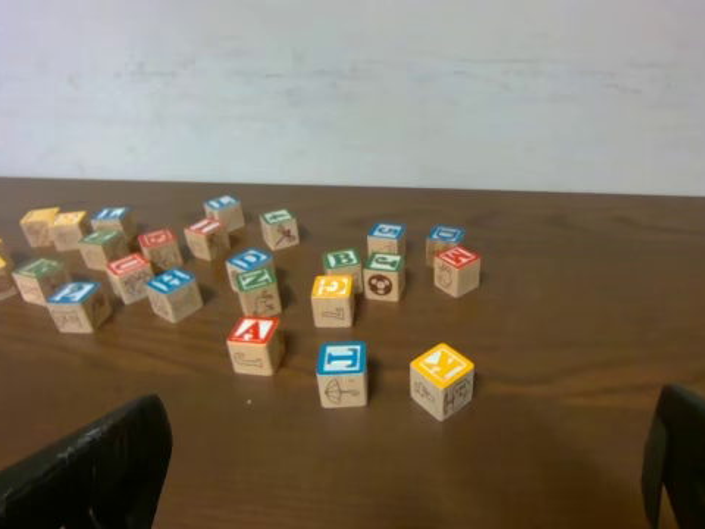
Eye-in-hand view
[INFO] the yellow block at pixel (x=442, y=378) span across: 4.4 cm.
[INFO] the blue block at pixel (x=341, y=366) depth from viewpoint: 30.3 cm.
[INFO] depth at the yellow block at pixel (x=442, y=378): 29.3 cm.
